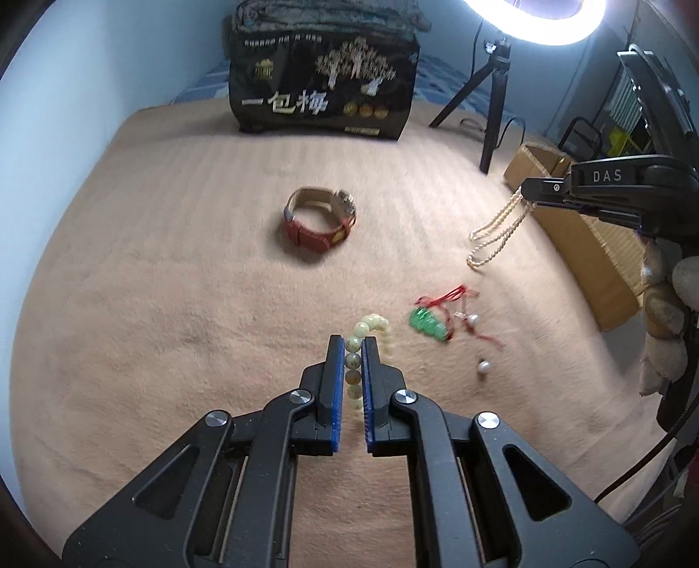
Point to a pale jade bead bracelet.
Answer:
[369, 326]

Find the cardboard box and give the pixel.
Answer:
(581, 245)

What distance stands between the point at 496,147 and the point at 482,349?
39.1 centimetres

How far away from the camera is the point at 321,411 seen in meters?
0.069

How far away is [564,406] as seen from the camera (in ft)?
0.504

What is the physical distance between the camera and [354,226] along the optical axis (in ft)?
0.758

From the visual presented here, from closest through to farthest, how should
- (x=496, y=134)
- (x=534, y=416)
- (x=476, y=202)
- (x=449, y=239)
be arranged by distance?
(x=534, y=416) < (x=449, y=239) < (x=476, y=202) < (x=496, y=134)

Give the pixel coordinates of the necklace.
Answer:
(494,236)

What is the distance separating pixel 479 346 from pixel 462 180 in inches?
8.42

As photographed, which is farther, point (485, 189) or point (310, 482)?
point (485, 189)

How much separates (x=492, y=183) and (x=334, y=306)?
27.9 cm

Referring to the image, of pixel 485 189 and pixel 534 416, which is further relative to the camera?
pixel 485 189

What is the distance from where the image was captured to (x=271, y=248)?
207mm

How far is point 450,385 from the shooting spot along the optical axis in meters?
0.162

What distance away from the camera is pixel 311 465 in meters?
0.127

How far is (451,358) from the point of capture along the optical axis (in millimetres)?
173

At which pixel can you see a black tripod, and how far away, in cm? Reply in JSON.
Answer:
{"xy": [494, 88], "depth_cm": 26.4}

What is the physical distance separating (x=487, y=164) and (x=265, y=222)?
311 millimetres

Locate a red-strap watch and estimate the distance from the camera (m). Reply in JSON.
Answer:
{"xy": [321, 219], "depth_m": 0.231}

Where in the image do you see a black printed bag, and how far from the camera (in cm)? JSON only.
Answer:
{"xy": [323, 83], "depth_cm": 26.8}

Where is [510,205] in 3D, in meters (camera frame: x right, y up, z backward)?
(0.131, 0.058, -0.188)

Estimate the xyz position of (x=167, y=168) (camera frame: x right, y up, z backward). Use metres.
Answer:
(-0.222, 0.129, -0.252)

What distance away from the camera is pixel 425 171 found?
0.297 meters
